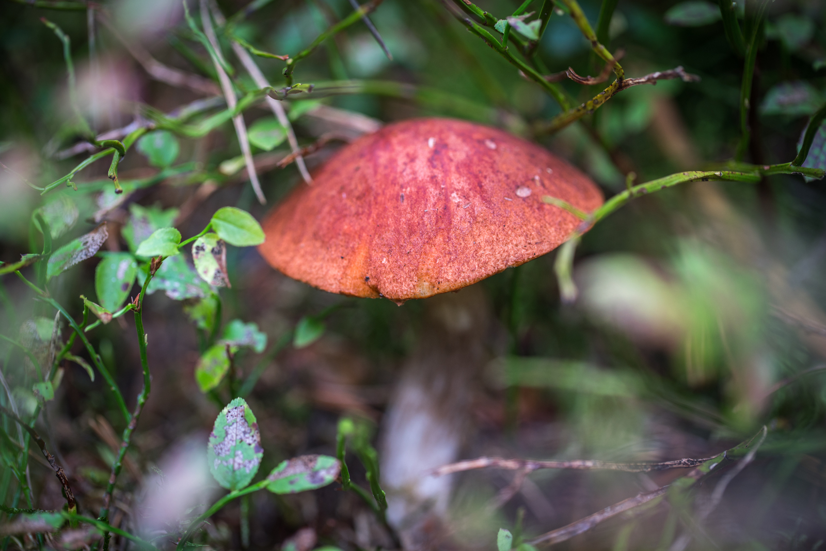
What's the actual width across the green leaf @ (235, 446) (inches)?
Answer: My estimate is 0.5in.
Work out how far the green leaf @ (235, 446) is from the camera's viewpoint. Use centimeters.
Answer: Looks like 12.2cm.
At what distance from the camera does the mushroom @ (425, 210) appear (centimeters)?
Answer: Roughly 13.6cm from the viewpoint.
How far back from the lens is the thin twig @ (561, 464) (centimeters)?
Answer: The camera is 14.0cm from the thin twig @ (561, 464).
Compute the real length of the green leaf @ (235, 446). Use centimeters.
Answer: About 2.1cm, I think.
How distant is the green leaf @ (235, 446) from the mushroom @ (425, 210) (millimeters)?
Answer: Looks like 74mm.
